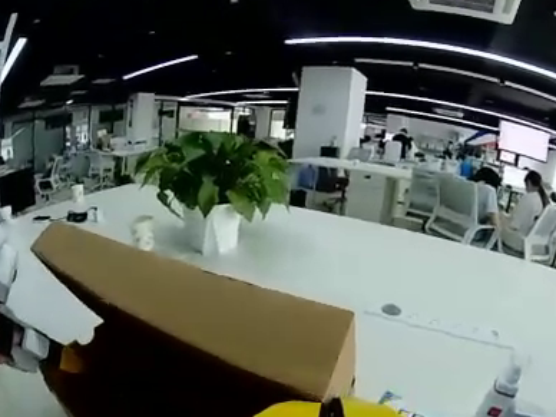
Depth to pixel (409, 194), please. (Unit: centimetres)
293
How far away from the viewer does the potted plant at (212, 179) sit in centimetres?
65
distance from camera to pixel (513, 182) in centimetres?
250
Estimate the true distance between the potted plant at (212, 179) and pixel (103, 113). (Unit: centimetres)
636
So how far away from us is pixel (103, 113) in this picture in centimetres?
548
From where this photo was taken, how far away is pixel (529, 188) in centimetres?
200
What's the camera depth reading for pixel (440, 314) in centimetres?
49
